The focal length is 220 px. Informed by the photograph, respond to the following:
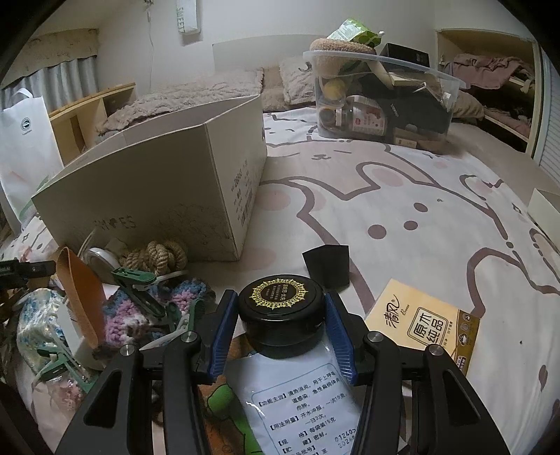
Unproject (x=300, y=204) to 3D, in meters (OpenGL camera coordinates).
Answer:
(0.020, 0.040, -0.242)

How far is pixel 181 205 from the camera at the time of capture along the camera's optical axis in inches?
5.66

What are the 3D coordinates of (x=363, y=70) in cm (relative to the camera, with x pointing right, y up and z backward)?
(16.8, 35.2, -32.0)

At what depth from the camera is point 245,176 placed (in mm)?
208

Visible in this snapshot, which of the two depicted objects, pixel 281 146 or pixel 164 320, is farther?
pixel 281 146

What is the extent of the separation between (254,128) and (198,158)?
0.155 m

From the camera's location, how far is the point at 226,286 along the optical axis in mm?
164

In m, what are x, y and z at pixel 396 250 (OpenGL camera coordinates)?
(0.103, -0.009, -0.176)

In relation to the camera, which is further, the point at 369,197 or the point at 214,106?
the point at 214,106

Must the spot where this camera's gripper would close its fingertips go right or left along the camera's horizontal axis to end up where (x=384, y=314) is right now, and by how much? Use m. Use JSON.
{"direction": "right", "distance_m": 0.057}

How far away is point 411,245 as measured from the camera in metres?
0.178

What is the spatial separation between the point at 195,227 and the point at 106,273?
0.101 m

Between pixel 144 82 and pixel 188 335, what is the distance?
1.541 meters

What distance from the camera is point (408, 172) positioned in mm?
295

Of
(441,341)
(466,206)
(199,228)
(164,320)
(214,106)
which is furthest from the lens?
(214,106)

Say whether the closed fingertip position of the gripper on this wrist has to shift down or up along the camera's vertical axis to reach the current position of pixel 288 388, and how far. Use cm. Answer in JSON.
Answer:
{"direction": "down", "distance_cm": 3.7}

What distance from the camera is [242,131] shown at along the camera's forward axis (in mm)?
188

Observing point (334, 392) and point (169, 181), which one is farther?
point (169, 181)

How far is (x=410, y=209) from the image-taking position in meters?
0.220

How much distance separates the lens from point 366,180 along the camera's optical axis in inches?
11.01

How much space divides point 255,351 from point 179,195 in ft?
0.375

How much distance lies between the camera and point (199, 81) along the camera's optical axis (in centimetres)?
75.4

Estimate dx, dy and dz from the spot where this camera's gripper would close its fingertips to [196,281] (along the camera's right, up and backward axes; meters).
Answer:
(-0.061, 0.008, -0.012)

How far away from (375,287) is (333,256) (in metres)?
0.042

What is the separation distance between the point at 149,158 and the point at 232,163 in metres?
0.068

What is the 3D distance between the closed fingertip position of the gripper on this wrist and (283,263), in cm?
5.2

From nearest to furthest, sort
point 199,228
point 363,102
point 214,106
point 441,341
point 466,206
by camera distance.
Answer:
point 441,341, point 199,228, point 466,206, point 214,106, point 363,102
